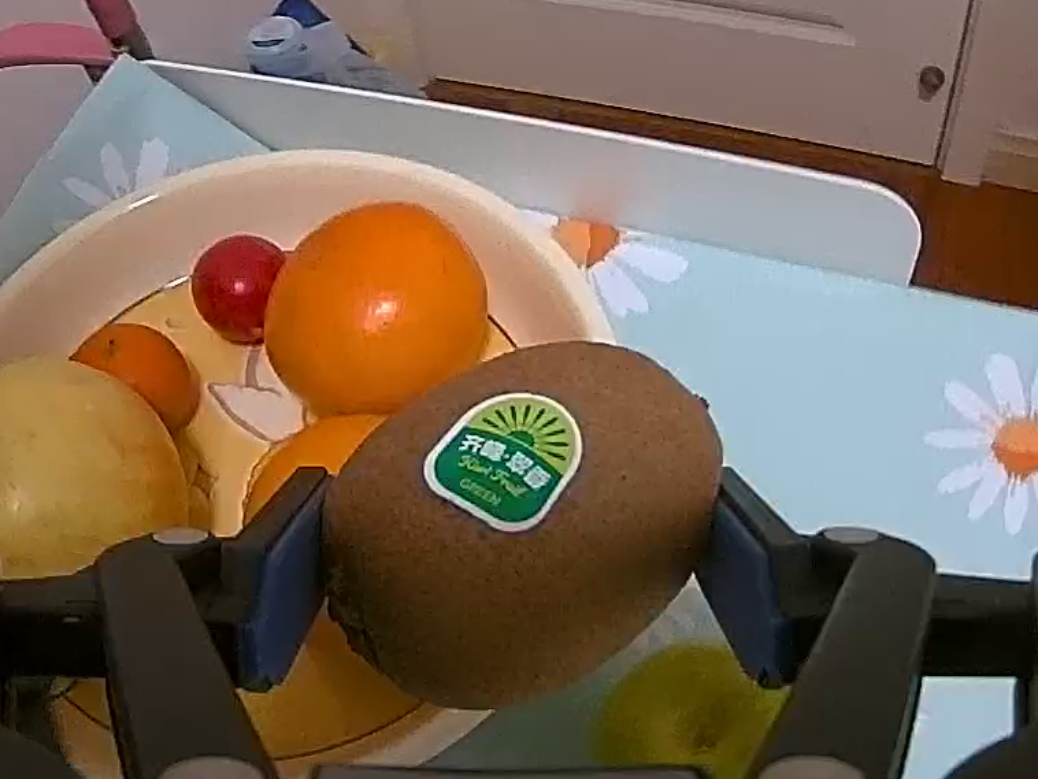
Operator: If someone who confuses left with right were asked to point at the object on the right here, which would they point at, the green apple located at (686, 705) or the brown kiwi?
a. the brown kiwi b. the green apple
Robot: a.
Operator: Suppose the frame were flipped horizontally; would the green apple then be leftward of the brown kiwi?
a. yes b. no
Robot: a.
Operator: To focus on the brown kiwi instead of the green apple, should a photographer set the lens nearer or farther?
a. nearer b. farther
Robot: a.
Operator: If the gripper traveled in a straight line from the camera to each object, which trip would be shorter, the brown kiwi or the green apple?
a. the brown kiwi b. the green apple
Robot: a.
